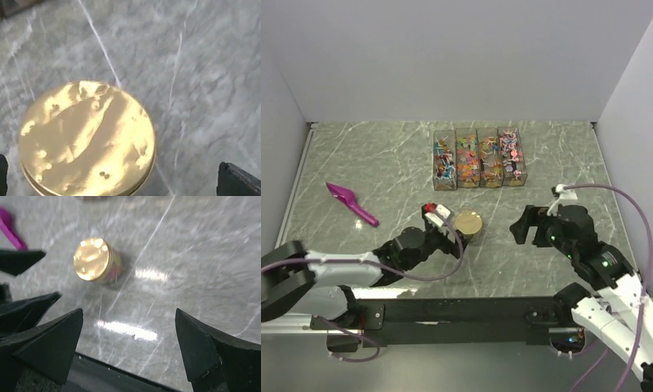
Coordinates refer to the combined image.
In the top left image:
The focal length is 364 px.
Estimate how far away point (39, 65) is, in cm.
32.1
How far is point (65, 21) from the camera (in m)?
0.351
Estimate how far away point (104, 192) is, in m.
0.200
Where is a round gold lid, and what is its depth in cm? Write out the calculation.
Location: (88, 143)
Edges: (30, 107), (139, 188)
Apparent size = √((139 - 30)² + (188 - 107)²) = 136 px
Actual size ≈ 8.2 cm
Distance = focal length × actual size / apparent size = 364 × 8.2 / 136 = 21.9 cm
